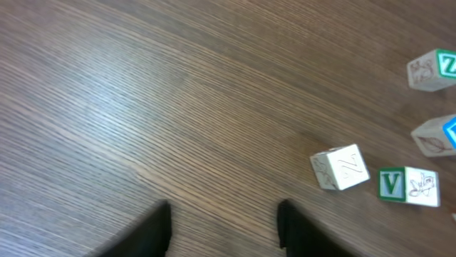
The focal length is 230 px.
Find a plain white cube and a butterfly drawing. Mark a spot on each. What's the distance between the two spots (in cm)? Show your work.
Plain white cube: pixel (338, 163), depth ≈ 18.5 cm
Butterfly drawing: pixel (423, 185), depth ≈ 19.6 cm
Gap across the image ≈ 8.1 cm
Depth gap = 19.6 − 18.5 = 1.1 cm
Straight-line distance = √(gap across the image² + depth gap²) = √(8.1² + 1.1²) = 8.2 cm
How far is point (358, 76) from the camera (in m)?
0.247
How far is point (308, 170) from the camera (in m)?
0.212
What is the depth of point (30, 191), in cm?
17.3
